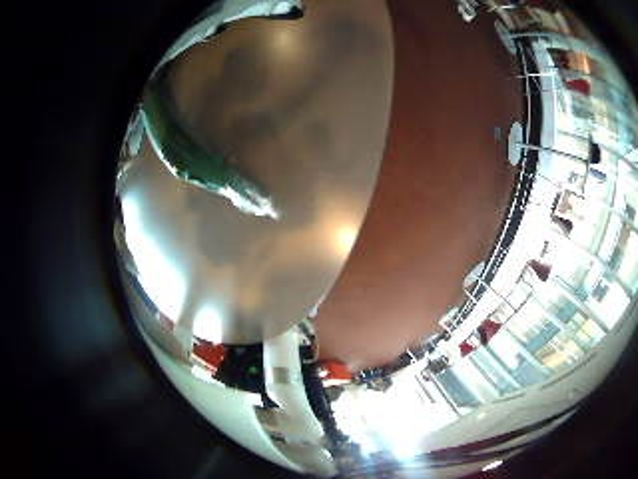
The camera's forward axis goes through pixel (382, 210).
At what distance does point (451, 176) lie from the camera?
1.178 metres

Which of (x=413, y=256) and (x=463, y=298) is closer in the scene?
(x=413, y=256)

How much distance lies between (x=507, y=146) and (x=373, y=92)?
6.848ft

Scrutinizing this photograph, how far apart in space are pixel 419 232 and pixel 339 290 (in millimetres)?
859

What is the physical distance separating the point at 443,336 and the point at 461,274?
320.7cm

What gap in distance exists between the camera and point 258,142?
0.094 m

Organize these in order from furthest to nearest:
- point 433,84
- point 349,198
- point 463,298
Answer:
1. point 463,298
2. point 433,84
3. point 349,198

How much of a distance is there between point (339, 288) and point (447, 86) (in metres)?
1.801

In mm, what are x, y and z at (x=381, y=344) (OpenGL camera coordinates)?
(-14, -2328, -2058)

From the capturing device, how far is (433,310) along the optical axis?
2.250 metres

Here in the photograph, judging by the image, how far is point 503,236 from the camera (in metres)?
2.090

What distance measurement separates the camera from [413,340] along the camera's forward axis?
8.750ft

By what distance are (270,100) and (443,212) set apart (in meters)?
1.389

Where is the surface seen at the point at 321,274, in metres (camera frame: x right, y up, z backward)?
(-0.077, -0.080, -0.173)

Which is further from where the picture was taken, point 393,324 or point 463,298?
point 463,298

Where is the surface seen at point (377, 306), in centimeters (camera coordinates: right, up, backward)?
(-5.4, -106.2, -149.1)

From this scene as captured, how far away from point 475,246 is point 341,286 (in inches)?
71.64

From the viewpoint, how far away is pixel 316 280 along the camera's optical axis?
0.568 feet

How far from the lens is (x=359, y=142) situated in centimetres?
13.0

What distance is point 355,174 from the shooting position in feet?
0.461

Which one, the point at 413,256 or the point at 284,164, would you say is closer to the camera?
the point at 284,164

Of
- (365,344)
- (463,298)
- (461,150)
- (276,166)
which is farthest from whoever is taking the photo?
(463,298)

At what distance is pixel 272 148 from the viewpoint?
0.333ft
